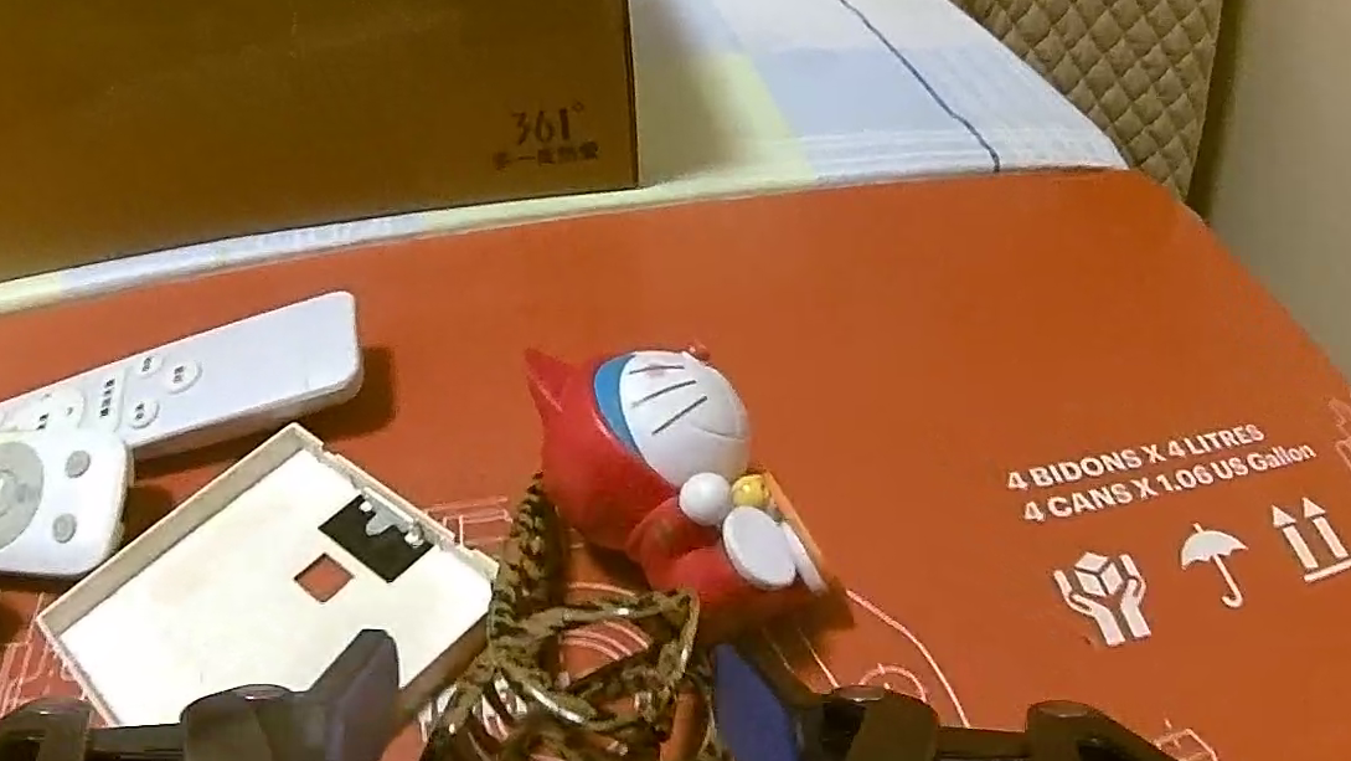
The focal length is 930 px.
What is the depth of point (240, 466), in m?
0.24
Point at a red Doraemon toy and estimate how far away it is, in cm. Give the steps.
Pixel: (649, 474)
Edges: (570, 526), (748, 438)
Apparent span = sqrt((748 - 570)**2 + (526 - 438)**2) = 199 px
Real span ~ 4.2 cm
Depth = focal length * real span / apparent span = 930 * 4.2 / 199 = 19.6 cm
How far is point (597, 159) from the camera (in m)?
0.32
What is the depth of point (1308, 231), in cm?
64.6
